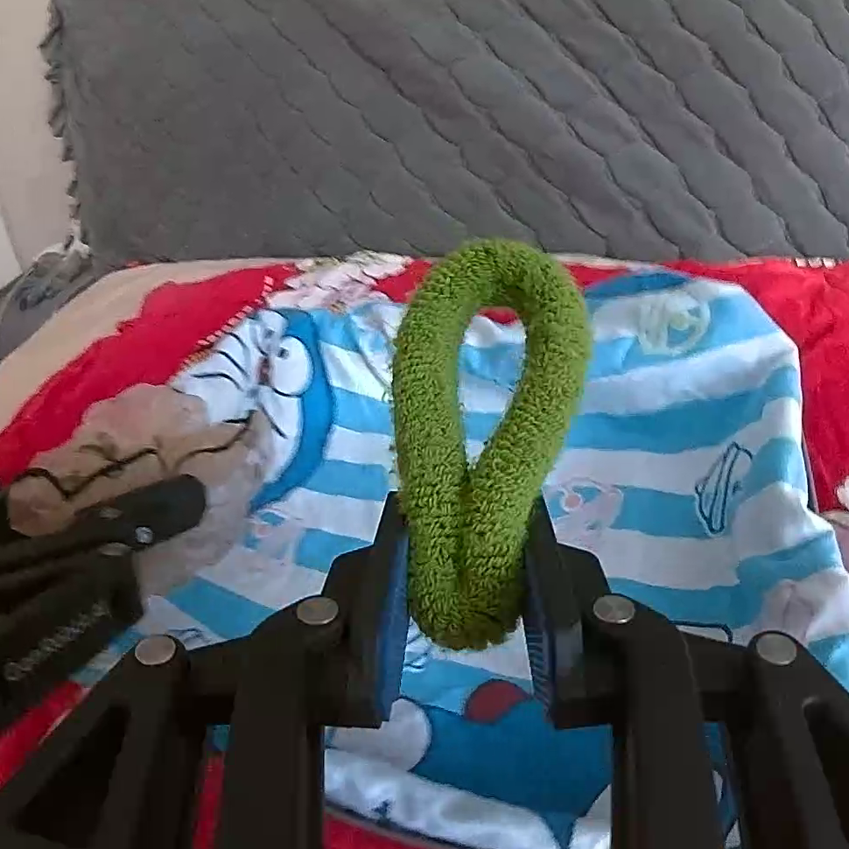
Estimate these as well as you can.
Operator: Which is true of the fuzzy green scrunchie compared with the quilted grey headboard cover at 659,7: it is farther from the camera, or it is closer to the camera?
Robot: closer
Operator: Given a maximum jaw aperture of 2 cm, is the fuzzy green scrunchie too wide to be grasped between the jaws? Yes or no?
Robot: yes
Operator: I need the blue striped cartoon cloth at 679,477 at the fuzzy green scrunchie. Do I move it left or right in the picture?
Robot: left
